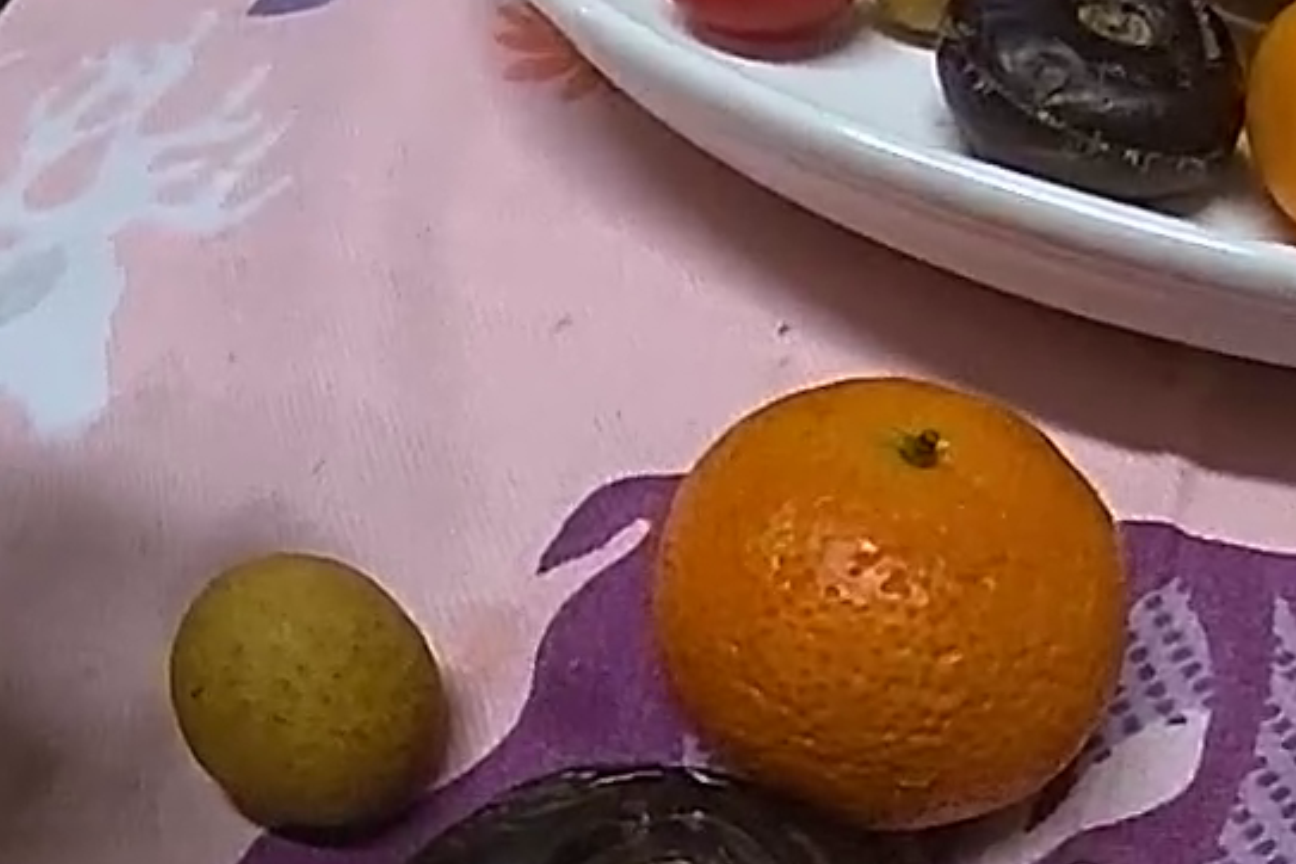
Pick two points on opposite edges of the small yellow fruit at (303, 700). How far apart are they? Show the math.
Actual size ≈ 2.5 cm
Edges: (208, 779), (409, 614)
Size in pixels = sqrt((409 - 208)^2 + (779 - 614)^2) = 260 px
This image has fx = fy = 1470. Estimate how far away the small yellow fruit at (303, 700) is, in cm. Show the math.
Distance from the camera = focal length * actual size / size in pixels = 1470 * 2.5 / 260 = 14.1 cm
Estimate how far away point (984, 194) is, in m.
0.143
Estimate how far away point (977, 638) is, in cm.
12.0
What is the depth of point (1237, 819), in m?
0.138
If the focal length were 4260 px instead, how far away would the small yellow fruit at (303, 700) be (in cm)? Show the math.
Distance from the camera = focal length * actual size / size in pixels = 4260 * 2.5 / 260 = 41.0 cm
